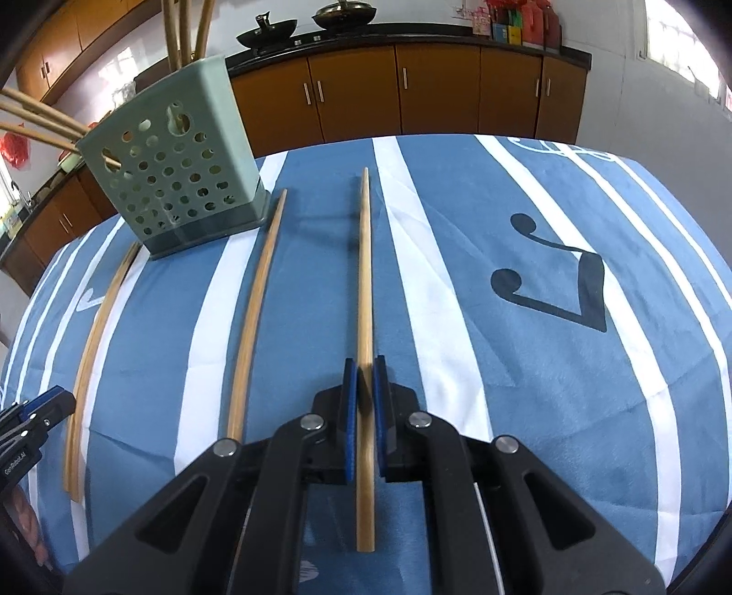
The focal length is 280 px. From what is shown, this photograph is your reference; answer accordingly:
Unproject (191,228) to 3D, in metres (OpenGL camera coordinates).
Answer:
(-0.147, 0.060, -0.201)

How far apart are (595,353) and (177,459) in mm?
237

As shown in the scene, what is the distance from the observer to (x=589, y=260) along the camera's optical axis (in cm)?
15.7

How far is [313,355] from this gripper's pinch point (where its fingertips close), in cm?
3.0

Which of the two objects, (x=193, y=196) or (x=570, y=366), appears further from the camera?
(x=193, y=196)

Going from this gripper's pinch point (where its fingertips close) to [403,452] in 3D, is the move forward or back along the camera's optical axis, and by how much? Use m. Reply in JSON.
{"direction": "back", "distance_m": 0.063}

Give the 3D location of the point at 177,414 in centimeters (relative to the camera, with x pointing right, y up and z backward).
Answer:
(-10.6, -6.5, -12.3)

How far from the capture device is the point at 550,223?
185 mm

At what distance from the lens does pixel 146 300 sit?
7.15 inches

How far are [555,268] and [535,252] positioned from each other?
18mm

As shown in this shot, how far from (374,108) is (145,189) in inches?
48.64

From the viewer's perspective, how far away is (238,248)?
0.661 ft

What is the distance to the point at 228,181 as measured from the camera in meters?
0.178

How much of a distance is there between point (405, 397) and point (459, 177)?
21.6 centimetres

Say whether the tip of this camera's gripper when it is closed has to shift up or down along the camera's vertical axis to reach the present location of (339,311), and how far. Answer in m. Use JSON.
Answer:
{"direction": "up", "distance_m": 0.030}

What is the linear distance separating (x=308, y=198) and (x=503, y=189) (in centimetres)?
17.4

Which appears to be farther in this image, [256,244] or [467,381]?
[256,244]

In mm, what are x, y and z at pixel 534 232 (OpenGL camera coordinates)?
(127, 49, -180)

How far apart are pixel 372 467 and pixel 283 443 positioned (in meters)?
0.055

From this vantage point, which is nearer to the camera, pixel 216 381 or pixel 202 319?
pixel 216 381

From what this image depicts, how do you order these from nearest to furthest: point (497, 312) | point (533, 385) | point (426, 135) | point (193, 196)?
1. point (533, 385)
2. point (497, 312)
3. point (193, 196)
4. point (426, 135)

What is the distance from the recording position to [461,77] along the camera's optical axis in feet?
3.151

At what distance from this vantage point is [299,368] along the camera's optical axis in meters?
0.136

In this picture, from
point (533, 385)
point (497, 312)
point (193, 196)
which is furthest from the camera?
point (193, 196)

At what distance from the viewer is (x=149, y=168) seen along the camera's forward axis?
14.7cm

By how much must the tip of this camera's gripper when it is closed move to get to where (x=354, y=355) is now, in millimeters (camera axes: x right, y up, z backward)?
(-6, 8, -8)

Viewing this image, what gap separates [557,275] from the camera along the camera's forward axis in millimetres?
153
